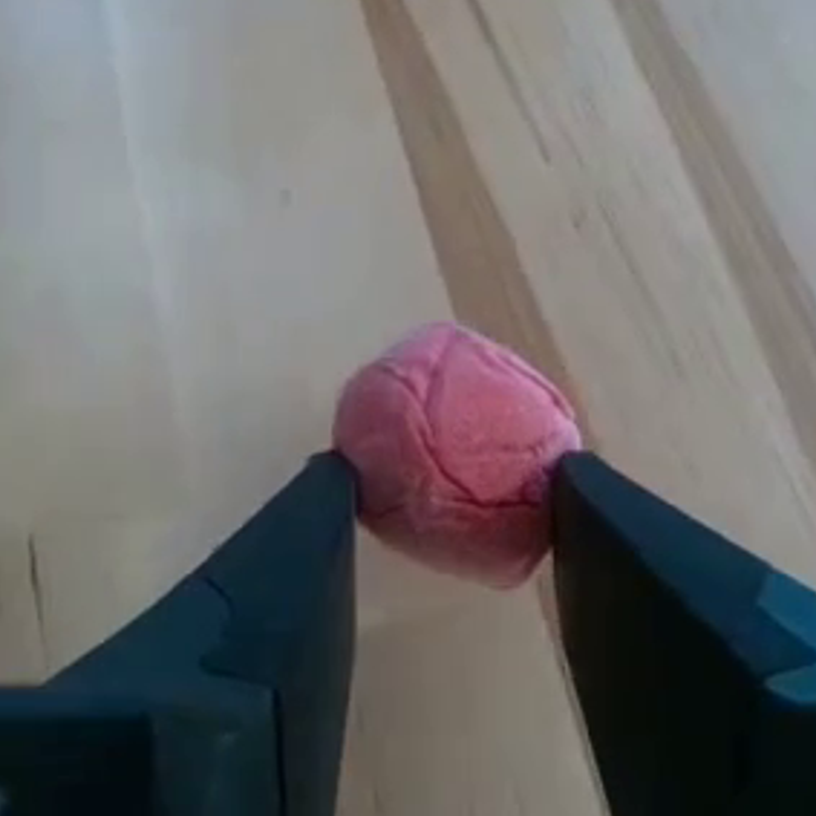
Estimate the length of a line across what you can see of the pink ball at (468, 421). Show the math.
Real size ≈ 2.6 cm
Endpoints: (403, 551), (504, 350)
Size in the image = sqrt((504 - 403)^2 + (551 - 350)^2) = 225 px
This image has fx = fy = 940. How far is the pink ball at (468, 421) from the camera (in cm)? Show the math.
Depth = focal length * real size / size in the image = 940 * 2.6 / 225 = 10.9 cm
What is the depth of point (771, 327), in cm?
14.5
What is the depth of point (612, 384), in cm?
14.1
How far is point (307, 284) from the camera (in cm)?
14.6
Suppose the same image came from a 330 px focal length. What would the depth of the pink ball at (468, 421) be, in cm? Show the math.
Depth = focal length * real size / size in the image = 330 * 2.6 / 225 = 3.8 cm
